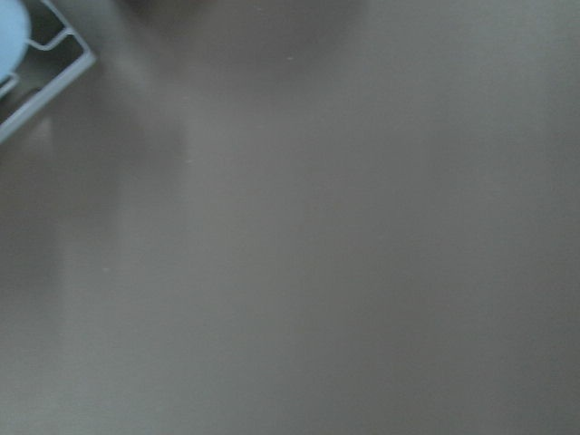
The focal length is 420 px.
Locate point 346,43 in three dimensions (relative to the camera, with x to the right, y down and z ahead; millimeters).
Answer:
(47, -147, 350)

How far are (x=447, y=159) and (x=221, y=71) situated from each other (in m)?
0.200

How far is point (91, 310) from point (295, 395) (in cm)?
18.1

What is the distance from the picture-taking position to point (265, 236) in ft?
1.140

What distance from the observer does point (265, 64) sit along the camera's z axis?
1.146ft

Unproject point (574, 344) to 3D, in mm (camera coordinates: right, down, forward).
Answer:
(236, 104, 349)

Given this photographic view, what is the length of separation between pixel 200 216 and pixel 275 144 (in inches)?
3.37

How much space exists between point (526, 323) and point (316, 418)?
190 millimetres

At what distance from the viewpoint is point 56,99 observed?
13.67 inches

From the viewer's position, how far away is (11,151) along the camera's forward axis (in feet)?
1.136

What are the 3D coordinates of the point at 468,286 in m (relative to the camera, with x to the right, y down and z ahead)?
(0.147, 0.055, 0.348)

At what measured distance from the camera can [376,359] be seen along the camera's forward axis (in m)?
0.347

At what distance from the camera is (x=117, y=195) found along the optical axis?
1.138 ft

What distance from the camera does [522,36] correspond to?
0.351 m

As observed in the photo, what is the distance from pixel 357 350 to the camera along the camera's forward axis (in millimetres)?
347

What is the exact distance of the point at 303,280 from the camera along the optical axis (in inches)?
13.68

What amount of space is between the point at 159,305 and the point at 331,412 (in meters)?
0.166

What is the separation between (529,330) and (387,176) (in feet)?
0.570
